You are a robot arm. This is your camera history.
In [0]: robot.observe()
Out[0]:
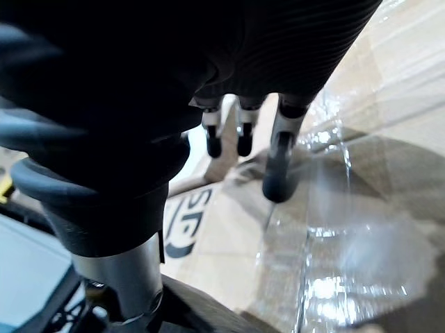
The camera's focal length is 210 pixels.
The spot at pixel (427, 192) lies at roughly 13.2 centimeters from the camera.
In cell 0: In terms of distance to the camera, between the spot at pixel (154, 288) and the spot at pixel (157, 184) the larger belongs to the spot at pixel (154, 288).
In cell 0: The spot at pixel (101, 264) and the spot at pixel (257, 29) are 9.3 centimeters apart.
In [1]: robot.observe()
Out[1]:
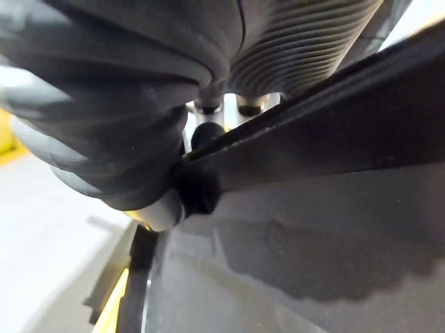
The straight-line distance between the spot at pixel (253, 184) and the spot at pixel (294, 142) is 2.5 centimeters.
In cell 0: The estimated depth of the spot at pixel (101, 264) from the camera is 7.6 centimeters.
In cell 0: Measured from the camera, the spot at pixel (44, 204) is 6.1 centimeters away.
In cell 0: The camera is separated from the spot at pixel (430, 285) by 11.1 centimeters.
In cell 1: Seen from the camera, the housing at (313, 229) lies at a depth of 6.9 centimeters.
